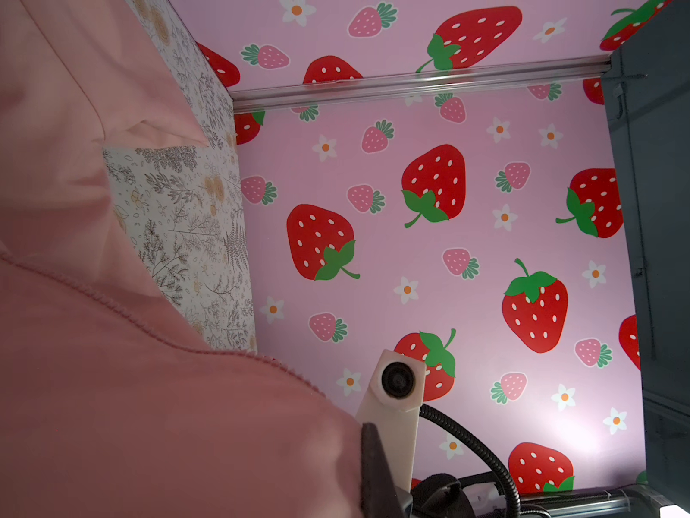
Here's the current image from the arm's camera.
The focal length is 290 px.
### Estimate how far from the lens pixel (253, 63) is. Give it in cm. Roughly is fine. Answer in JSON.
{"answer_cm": 64}

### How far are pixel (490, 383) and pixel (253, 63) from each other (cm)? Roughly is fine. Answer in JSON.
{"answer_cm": 88}

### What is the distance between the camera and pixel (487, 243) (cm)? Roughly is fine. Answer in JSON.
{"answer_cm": 71}

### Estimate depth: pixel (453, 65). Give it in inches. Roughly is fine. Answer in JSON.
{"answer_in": 28}

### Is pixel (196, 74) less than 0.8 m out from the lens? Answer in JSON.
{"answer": true}

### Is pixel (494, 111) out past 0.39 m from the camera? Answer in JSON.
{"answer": true}

